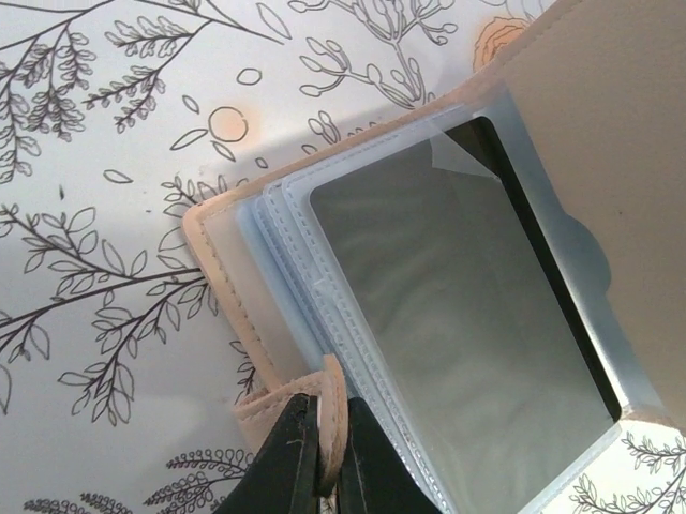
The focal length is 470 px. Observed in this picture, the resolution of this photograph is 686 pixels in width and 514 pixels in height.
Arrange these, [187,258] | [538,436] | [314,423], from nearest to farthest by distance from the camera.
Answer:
[314,423] < [187,258] < [538,436]

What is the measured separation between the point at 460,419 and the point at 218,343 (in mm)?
60

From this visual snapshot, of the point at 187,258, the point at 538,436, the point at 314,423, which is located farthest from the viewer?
the point at 538,436

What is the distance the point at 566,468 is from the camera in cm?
12.6

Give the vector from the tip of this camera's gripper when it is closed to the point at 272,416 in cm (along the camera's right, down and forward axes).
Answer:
(-1.3, 0.1, 0.7)

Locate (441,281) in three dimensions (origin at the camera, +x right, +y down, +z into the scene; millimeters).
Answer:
(24, 6, 117)

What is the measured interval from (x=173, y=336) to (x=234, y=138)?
0.047 m

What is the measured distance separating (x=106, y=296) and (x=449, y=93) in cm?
10.5

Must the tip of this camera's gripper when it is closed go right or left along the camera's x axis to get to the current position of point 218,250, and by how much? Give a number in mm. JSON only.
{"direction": "left", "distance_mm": 25}

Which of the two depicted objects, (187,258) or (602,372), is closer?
(187,258)

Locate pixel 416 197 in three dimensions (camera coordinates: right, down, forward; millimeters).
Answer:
(19, -15, 120)

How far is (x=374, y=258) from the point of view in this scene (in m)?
0.113

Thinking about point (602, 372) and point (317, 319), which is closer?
point (317, 319)

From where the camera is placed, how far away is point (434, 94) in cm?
13.3

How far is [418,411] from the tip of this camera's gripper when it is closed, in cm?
2.6

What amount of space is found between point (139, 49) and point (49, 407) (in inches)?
3.08

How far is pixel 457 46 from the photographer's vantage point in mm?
138

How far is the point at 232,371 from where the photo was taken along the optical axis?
101 mm

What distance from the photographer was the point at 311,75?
0.387 ft

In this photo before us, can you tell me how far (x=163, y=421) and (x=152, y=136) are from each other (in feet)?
0.201

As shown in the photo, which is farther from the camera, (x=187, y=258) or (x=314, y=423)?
(x=187, y=258)

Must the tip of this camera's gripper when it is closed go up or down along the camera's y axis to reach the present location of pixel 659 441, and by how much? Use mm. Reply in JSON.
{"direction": "down", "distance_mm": 24}

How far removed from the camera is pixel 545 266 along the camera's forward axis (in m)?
0.131

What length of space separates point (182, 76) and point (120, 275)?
4.8 cm

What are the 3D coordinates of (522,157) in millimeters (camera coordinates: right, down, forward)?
(49, -27, 130)

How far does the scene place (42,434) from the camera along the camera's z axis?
8.5cm

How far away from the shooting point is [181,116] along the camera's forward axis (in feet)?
0.340
